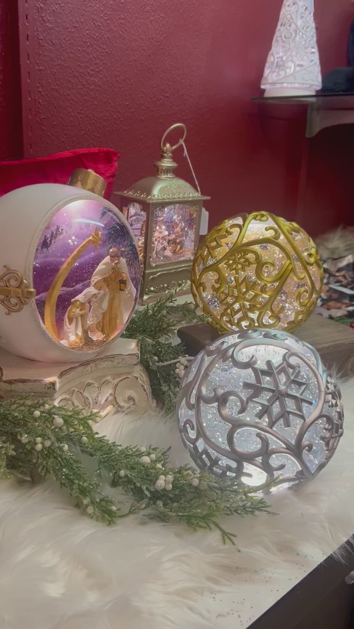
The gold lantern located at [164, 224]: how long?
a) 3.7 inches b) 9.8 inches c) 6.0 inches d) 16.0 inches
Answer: b)
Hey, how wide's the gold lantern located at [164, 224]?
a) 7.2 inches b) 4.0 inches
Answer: b)
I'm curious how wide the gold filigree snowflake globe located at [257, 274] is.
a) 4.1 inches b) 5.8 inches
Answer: b)
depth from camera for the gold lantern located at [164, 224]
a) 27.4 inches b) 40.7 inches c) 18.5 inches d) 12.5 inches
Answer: b)
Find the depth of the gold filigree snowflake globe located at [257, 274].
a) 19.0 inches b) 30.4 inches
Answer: b)
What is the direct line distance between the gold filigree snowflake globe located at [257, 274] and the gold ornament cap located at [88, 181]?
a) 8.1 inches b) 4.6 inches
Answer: a)
